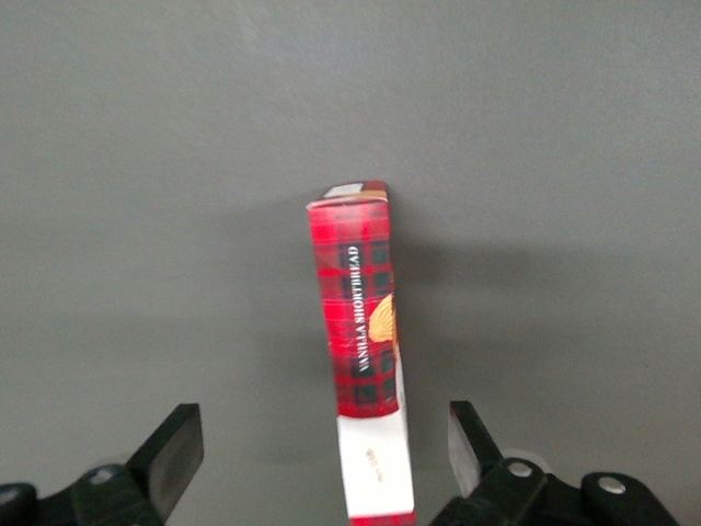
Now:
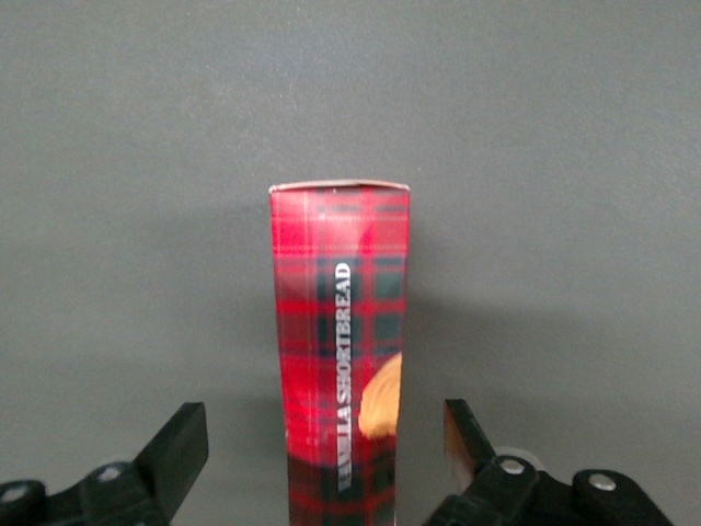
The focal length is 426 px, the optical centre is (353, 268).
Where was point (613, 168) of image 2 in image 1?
[549, 148]
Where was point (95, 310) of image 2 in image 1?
[190, 279]
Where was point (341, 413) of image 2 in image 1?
[358, 329]
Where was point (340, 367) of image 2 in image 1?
[355, 304]
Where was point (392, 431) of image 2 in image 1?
[390, 338]
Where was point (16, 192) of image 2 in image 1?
[129, 203]
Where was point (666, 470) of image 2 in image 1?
[598, 361]
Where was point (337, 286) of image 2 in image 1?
[350, 259]
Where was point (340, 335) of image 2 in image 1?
[354, 286]
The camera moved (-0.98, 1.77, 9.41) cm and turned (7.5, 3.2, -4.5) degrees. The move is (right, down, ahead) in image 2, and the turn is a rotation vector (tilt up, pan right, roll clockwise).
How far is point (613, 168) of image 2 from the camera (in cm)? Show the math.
Match in image 1: (549, 148)
Lens distortion: small
Corrected for the turn = (549, 148) rotated by (-7.5, -3.2, 4.5) degrees = (523, 222)
Shift in x = 523 - 613 = -90 px
Pixels from centre = 523 - 353 = 170 px
Depth = (focal length * move right - pixels from centre * move ahead) / shift = (426 * (-0.98) - 170 * 9.41) / (-90) = (-417.48 - 1599.7) / (-90) = -2017.18 / (-90) = 22.4 cm
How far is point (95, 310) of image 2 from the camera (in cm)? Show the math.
Match in image 1: (190, 279)
Lens distortion: small
Corrected for the turn = (190, 279) rotated by (-7.5, -3.2, 4.5) degrees = (158, 322)
Shift in x = 158 - 95 = 63 px
Pixels from centre = 158 - 353 = -195 px
Depth = (focal length * move right - pixels from centre * move ahead) / shift = (426 * (-0.98) - (-195) * 9.41) / 63 = (-417.48 - (-1834.95)) / 63 = 1417.47 / 63 = 22.5 cm
